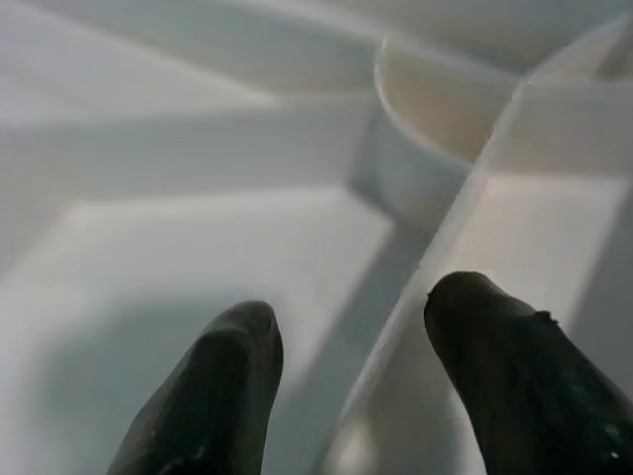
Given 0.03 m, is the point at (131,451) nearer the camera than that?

No

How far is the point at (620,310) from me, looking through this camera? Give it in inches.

4.7 in

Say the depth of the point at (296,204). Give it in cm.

16.6 cm

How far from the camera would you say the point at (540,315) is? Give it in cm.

7.7 cm

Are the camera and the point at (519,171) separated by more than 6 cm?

Yes

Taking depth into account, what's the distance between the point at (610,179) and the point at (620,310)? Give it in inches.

1.7 in

